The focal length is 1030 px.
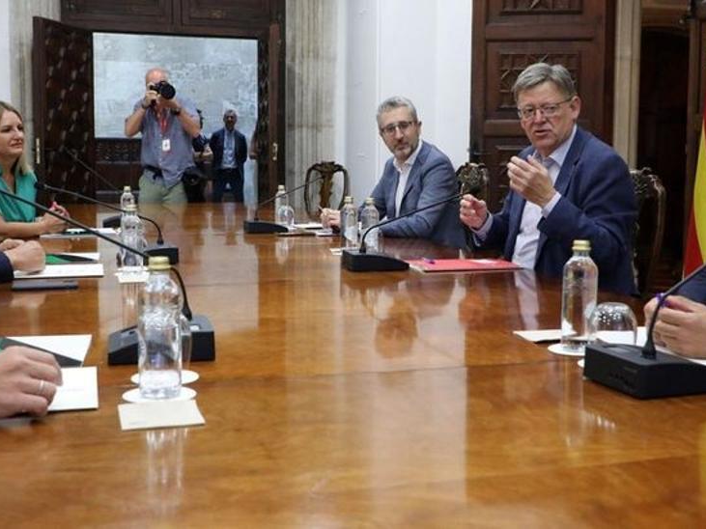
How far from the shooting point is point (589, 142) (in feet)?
10.5

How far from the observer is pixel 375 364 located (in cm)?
170

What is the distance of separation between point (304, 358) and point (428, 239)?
99.6 inches

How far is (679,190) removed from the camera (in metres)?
9.39

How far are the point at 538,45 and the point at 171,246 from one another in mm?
3590

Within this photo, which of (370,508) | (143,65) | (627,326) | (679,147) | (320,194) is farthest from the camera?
(143,65)

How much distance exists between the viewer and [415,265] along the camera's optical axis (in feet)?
9.94

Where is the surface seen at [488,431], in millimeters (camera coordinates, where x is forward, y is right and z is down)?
(1284, 169, 208)

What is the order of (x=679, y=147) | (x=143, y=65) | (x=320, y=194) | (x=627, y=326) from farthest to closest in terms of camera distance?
1. (x=143, y=65)
2. (x=679, y=147)
3. (x=320, y=194)
4. (x=627, y=326)

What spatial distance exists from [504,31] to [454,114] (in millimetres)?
952

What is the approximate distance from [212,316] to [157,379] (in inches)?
27.8

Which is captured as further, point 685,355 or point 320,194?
point 320,194

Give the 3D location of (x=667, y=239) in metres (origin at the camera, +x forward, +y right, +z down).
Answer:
(8.79, 2.68, -0.21)

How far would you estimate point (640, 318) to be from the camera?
2.19 m

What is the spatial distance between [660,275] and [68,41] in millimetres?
5035

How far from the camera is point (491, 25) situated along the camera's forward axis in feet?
20.4

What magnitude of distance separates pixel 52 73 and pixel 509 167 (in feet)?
19.8

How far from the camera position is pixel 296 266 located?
3.11 m

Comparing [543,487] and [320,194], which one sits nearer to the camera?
[543,487]

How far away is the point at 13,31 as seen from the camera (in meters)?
8.22

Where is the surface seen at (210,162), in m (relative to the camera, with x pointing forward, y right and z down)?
(10.39, -1.45, -1.03)

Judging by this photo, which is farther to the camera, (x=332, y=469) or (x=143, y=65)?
(x=143, y=65)

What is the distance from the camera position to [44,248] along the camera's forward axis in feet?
12.3
